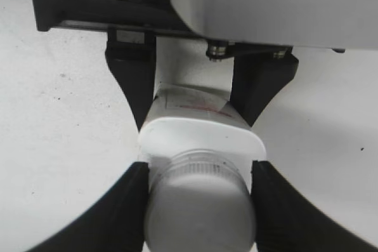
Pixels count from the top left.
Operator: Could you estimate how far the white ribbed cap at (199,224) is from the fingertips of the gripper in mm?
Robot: 19mm.
